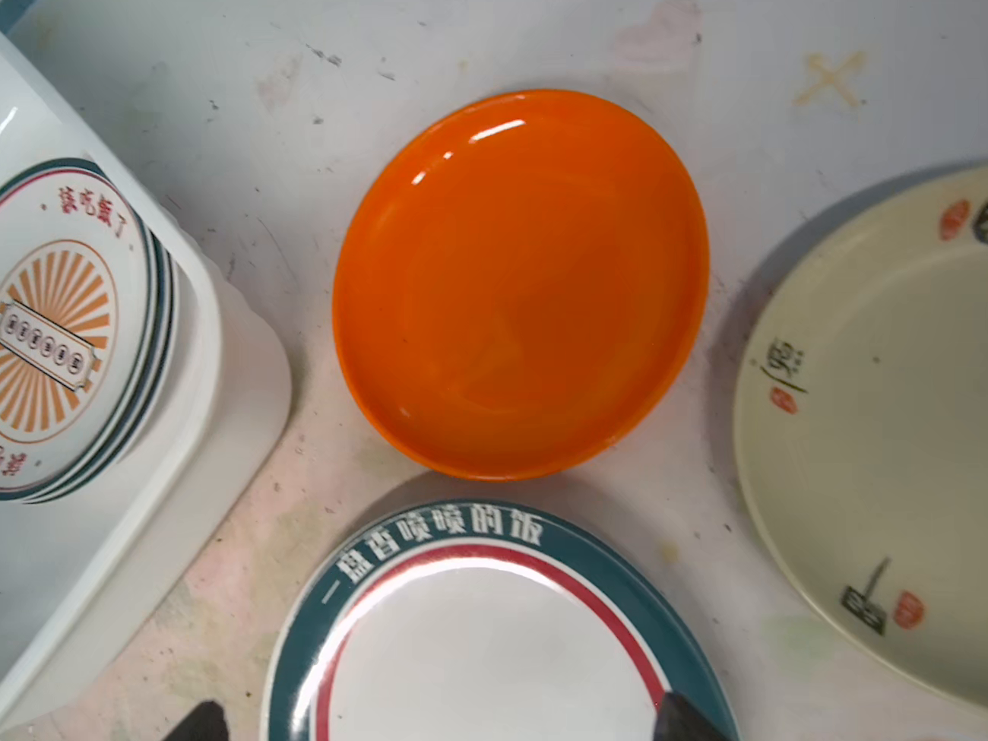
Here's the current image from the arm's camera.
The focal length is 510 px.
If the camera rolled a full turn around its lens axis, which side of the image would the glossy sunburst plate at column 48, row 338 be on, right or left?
left
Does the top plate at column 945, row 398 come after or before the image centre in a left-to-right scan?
after
